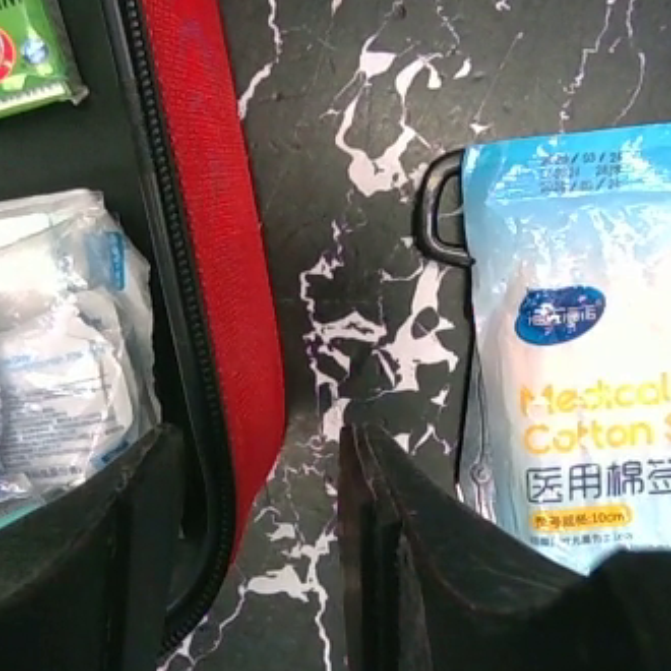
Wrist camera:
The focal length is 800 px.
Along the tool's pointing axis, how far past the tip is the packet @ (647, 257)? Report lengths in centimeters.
7
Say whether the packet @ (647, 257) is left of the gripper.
no
